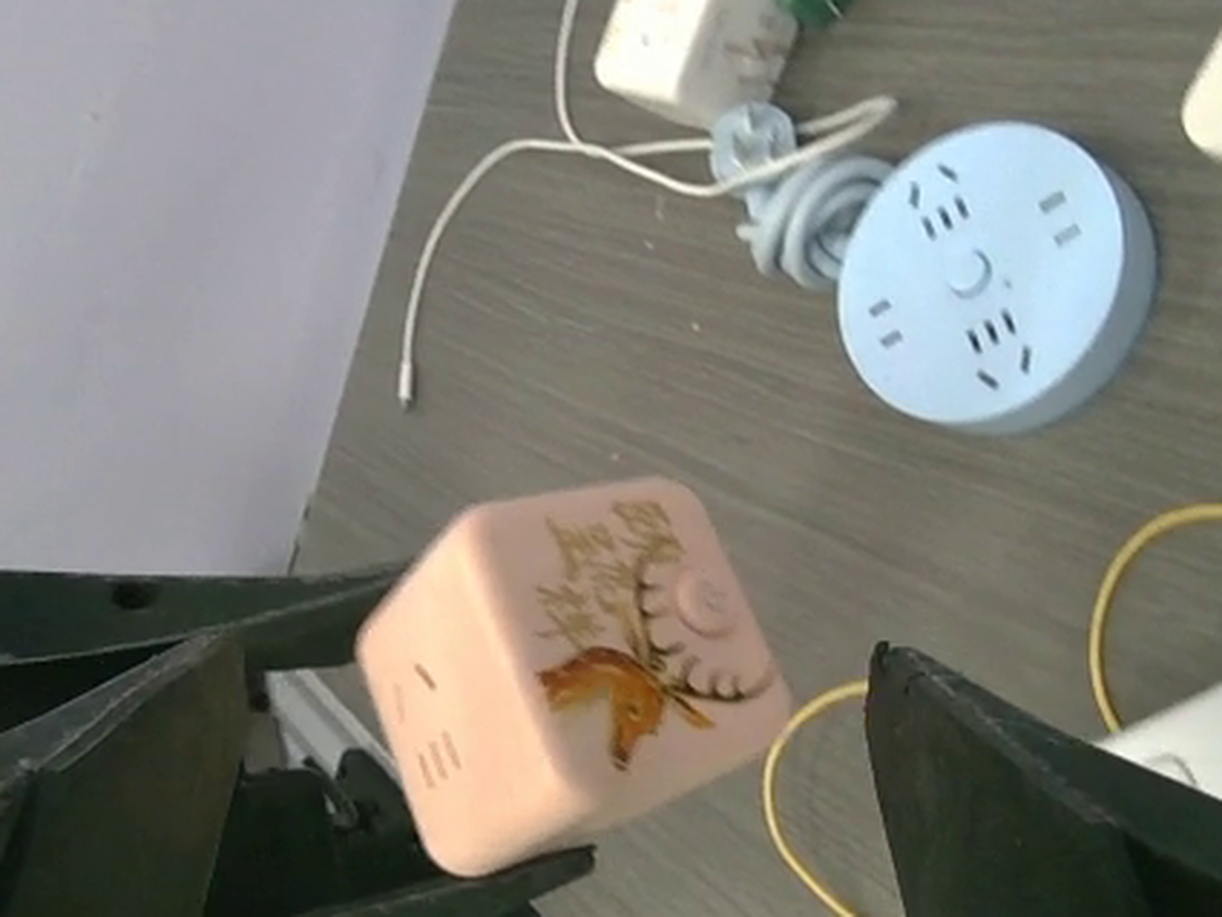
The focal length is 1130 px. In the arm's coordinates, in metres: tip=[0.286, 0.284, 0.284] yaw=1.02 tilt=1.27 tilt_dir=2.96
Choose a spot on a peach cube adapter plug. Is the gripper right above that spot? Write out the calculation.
Peach cube adapter plug: pixel (567, 662)
Going straight down, the gripper lands at: (1212, 724)
Error right in the picture: about -0.028 m
Error up in the picture: about 0.003 m
Picture right, in the arm's axes = (cos(yaw), sin(yaw)) = (cos(1.02), sin(1.02)) = (0.523, 0.852)
Picture up, in the arm's axes = (-sin(yaw), cos(yaw)) = (-0.852, 0.523)
Move = error right * picture right + error up * picture up = -0.028 * (0.523, 0.852) + 0.003 * (-0.852, 0.523) = (-0.017, -0.022) m
Goal = tip + move = (0.286, 0.284) + (-0.017, -0.022) = (0.269, 0.262) m
Distance to move = sqrt((-0.017)^2 + (-0.022)^2) = 0.028 m
Lined up (within 0.02 m)? 0.028 >= 0.02, so no
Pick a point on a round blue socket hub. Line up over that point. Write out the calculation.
Round blue socket hub: pixel (1002, 260)
Going straight down, the gripper lands at: (1212, 724)
Error right in the picture: about -0.048 m
Error up in the picture: about 0.150 m
Picture right, in the arm's axes = (cos(yaw), sin(yaw)) = (cos(1.02), sin(1.02)) = (0.523, 0.852)
Picture up, in the arm's axes = (-sin(yaw), cos(yaw)) = (-0.852, 0.523)
Move = error right * picture right + error up * picture up = -0.048 * (0.523, 0.852) + 0.150 * (-0.852, 0.523) = (-0.153, 0.038) m
Goal = tip + move = (0.286, 0.284) + (-0.153, 0.038) = (0.133, 0.322) m
Distance to move = sqrt((-0.153)^2 + 0.038^2) = 0.158 m
Lined up already (within 0.02 m)? 0.158 >= 0.02, so no
